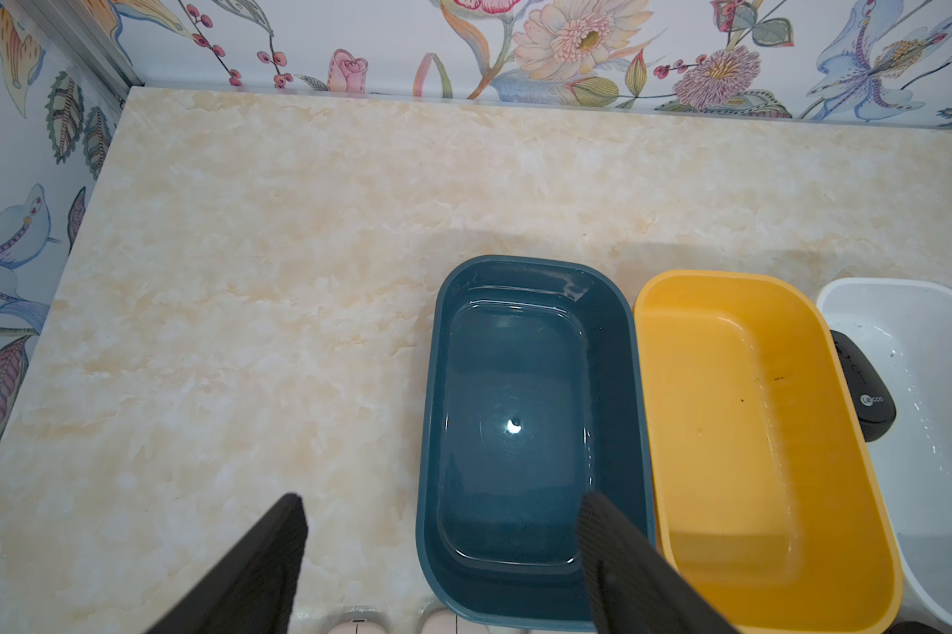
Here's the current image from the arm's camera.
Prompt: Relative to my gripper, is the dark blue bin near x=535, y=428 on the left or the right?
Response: Right.

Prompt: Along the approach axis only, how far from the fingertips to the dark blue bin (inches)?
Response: About 7.4 in.

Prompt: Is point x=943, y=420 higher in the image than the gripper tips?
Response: Yes.

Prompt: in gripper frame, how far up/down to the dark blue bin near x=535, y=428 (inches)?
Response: 6.0 in down.

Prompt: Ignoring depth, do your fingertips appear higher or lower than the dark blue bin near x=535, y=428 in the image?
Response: Lower.

